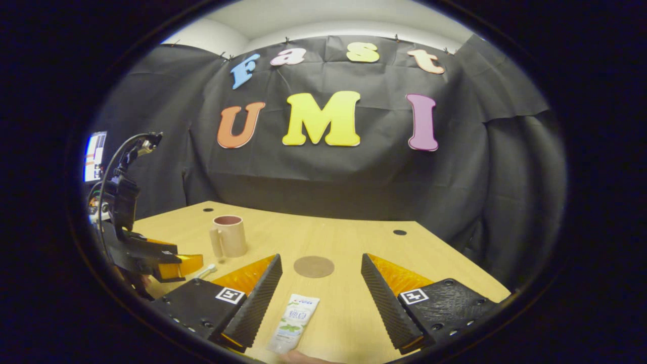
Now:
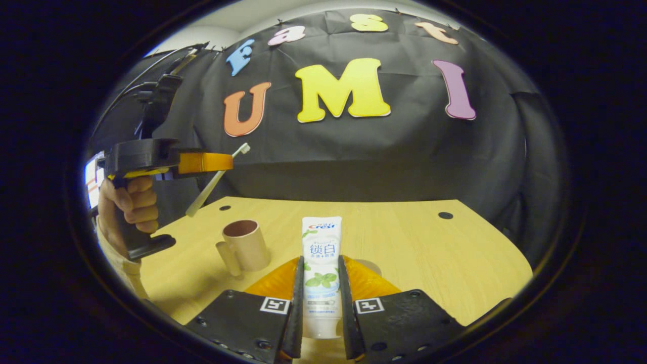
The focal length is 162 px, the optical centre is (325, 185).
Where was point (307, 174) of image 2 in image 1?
[283, 189]
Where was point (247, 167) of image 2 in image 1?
[232, 176]
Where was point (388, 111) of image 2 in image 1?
[358, 142]
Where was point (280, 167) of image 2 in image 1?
[261, 181]
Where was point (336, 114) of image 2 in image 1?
[315, 141]
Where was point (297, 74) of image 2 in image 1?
[288, 99]
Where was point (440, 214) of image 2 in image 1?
[396, 232]
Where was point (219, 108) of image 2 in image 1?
[215, 118]
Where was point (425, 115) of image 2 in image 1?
[389, 147]
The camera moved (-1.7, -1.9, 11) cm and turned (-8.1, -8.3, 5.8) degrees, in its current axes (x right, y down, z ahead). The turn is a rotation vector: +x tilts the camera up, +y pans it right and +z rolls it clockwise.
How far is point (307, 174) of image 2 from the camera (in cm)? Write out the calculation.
In image 1: (283, 189)
Lens distortion: small
Without the rotation = (283, 189) rotated by (8.1, 8.3, -5.8) degrees = (307, 169)
Disparity in y = 169 − 174 = -5 px, too small to triangulate
Estimated depth ≈ 62.0 cm
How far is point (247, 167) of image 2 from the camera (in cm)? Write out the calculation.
In image 1: (232, 176)
Lens distortion: too large to triangulate
Estimated depth ≈ 67.2 cm
